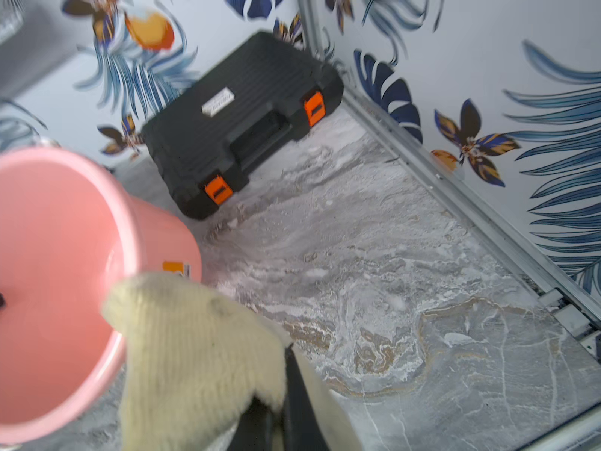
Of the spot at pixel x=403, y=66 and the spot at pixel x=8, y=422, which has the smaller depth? spot at pixel x=8, y=422
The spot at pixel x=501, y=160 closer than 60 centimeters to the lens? Yep
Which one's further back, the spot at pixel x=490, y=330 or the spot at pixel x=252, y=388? spot at pixel x=490, y=330
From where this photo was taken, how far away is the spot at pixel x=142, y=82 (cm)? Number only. 52.8
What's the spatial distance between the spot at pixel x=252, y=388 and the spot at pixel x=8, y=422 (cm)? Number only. 25.8
